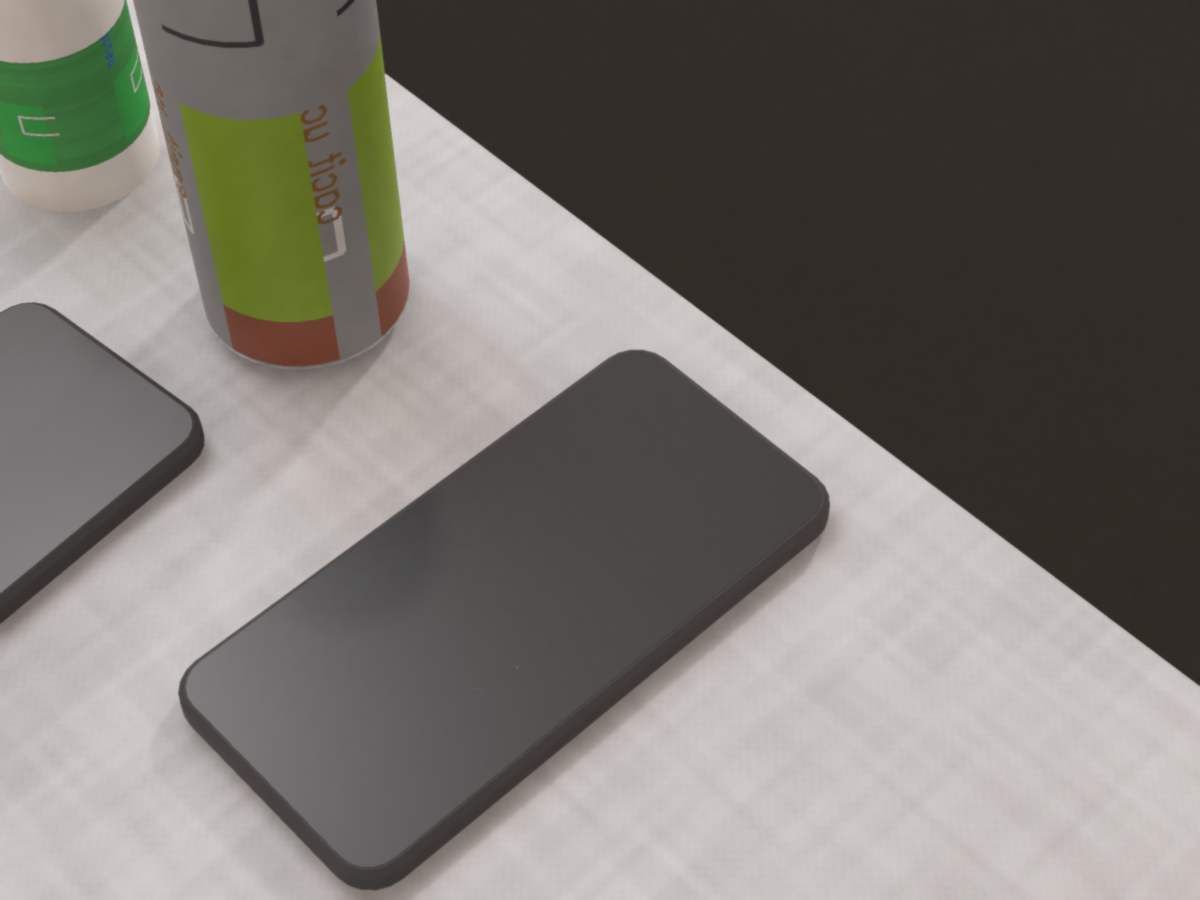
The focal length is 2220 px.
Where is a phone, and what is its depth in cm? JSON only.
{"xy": [500, 615], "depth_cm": 50.5}
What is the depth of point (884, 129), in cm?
80.0
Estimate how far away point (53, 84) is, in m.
0.561
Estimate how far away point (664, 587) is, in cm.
51.0
